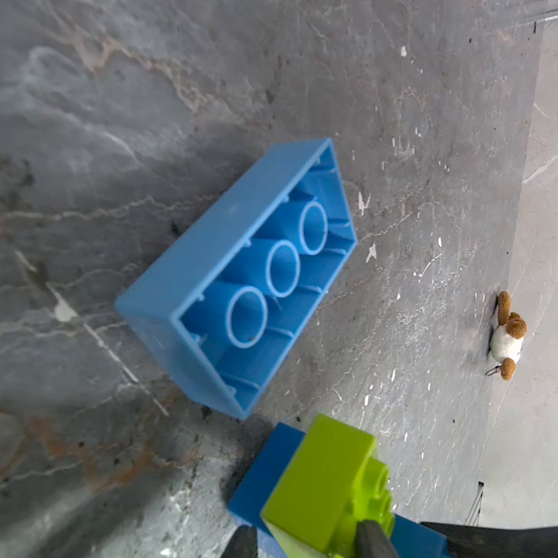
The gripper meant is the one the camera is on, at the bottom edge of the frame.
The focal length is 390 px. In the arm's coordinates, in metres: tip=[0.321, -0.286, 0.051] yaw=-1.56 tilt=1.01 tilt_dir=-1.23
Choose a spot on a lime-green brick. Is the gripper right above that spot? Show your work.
Lime-green brick: at (332, 486)
Where the gripper would land: (306, 549)
Offset right in the image ≈ 0.008 m
Offset up in the image ≈ 0.013 m
Image right, in the arm's axes = (cos(yaw), sin(yaw)) = (cos(-1.56), sin(-1.56)) = (0.011, -1.000)
Image up, in the arm's axes = (-sin(yaw), cos(yaw)) = (1.000, 0.011)
Move = offset right × image right + offset up × image up = 0.008 × (0.011, -1.000) + 0.013 × (1.000, 0.011) = (0.013, -0.008) m
Target = tip + move = (0.321, -0.286) + (0.013, -0.008) = (0.334, -0.294) m
Distance to move = √(0.013² + (-0.008)²) = 0.015 m
Lined up (within 0.02 m)? 0.015 < 0.02, so yes
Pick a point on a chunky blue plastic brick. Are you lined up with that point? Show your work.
Chunky blue plastic brick: at (221, 304)
Where the gripper would land: (306, 549)
Offset right in the image ≈ -0.013 m
Offset up in the image ≈ 0.057 m
Image right, in the arm's axes = (cos(yaw), sin(yaw)) = (cos(-1.56), sin(-1.56)) = (0.011, -1.000)
Image up, in the arm's axes = (-sin(yaw), cos(yaw)) = (1.000, 0.011)
Move = offset right × image right + offset up × image up = -0.013 × (0.011, -1.000) + 0.057 × (1.000, 0.011) = (0.057, 0.014) m
Target = tip + move = (0.321, -0.286) + (0.057, 0.014) = (0.378, -0.272) m
Distance to move = √(0.057² + 0.014²) = 0.059 m
Lined up (within 0.02 m)? 0.059 ≥ 0.02, so no
